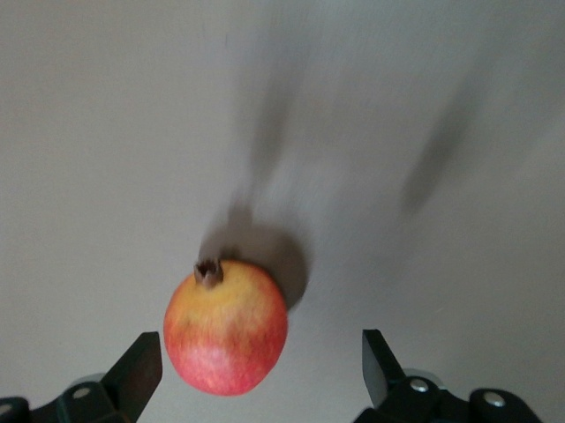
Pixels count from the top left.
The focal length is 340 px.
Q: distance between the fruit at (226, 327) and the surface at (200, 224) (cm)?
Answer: 7.3 cm
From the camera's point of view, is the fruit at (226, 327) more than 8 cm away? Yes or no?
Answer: Yes
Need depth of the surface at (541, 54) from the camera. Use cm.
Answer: 15.0 cm
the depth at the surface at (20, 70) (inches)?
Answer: 7.9 in
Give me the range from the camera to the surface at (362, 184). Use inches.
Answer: 7.5 in
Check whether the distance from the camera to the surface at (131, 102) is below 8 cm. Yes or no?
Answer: No
